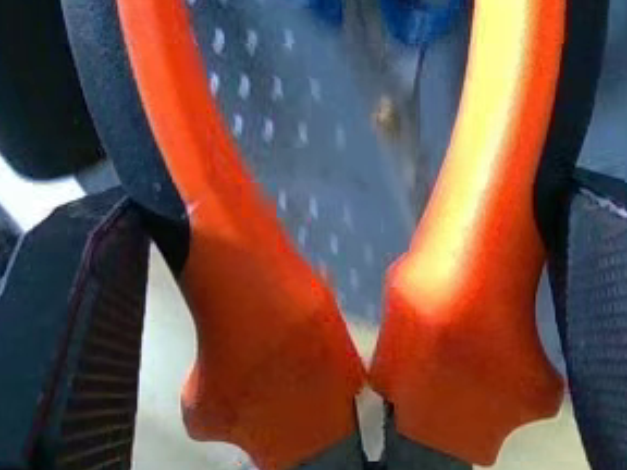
**Question:** Work out how far the spot at (234, 375) is from the camera's viewpoint. Report lengths in cm.
**Answer:** It's about 9.3 centimetres away.

**Question:** Q: distance between the spot at (582, 236) and the spot at (327, 92)? Report lengths in cm.
**Answer:** That's roughly 27.4 centimetres.

**Question:** How much is the distance from the spot at (38, 257) to the spot at (160, 79)? Report lengths in cm.
**Answer:** About 2.2 centimetres apart.

**Question:** At what distance from the camera does the spot at (38, 257) appear? Report lengths in cm.
**Answer:** The camera is 7.7 centimetres from the spot at (38, 257).

